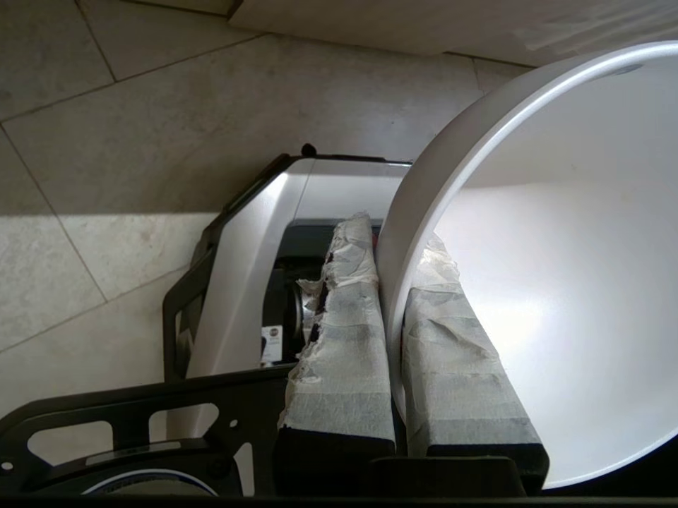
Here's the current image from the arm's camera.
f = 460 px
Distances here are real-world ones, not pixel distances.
I want to know how far point 114,375 is from point 403,21.

0.796m.

Give the depth of point 424,107 relative to the camera.

1.002m.

Range to point 354,192?

0.708m.

What is the depth value of point 314,142?

0.920m.

Tell me how far into the scene point 403,21 sits, measured from the camera.

0.710m.

need distance point 424,107 to point 314,142

0.267m.

Quick one: point 114,375 or point 39,77, which is farther out from the camera?

Point 114,375.

